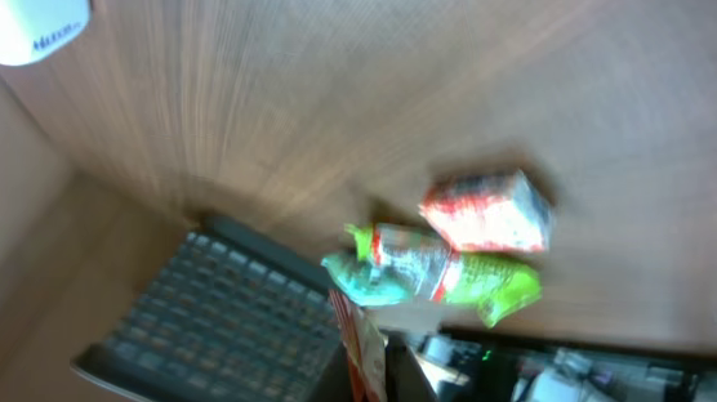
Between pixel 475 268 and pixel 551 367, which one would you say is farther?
pixel 551 367

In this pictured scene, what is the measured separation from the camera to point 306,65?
0.806 feet

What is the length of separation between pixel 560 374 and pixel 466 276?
0.277 metres

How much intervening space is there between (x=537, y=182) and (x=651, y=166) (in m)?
0.063

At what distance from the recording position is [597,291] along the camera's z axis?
34.9 cm

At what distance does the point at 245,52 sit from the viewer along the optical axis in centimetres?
26.1

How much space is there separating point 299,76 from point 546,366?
1.646 feet

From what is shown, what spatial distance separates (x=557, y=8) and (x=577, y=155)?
0.292ft

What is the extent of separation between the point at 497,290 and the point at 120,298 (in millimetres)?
876

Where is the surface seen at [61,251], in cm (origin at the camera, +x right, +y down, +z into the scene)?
(-63.7, 10.9, 91.8)

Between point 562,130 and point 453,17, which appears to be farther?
point 562,130

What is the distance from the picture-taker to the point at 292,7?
20.9 cm

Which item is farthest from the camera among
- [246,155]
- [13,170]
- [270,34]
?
[13,170]

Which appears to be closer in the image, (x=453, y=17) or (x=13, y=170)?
(x=453, y=17)

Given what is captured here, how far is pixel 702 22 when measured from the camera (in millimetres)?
134

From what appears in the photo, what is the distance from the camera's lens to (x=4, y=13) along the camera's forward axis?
8.97 inches

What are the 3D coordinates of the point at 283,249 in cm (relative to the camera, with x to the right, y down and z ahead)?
(-12.6, 8.2, 71.5)

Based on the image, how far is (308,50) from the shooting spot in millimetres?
234

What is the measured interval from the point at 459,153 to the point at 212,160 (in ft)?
1.001

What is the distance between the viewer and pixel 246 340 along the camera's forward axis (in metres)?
0.645

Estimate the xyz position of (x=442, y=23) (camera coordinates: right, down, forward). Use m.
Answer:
(0.037, -0.077, 0.180)

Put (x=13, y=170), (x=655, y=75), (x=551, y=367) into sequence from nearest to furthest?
(x=655, y=75) → (x=551, y=367) → (x=13, y=170)

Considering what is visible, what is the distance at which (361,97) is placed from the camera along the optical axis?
0.251m
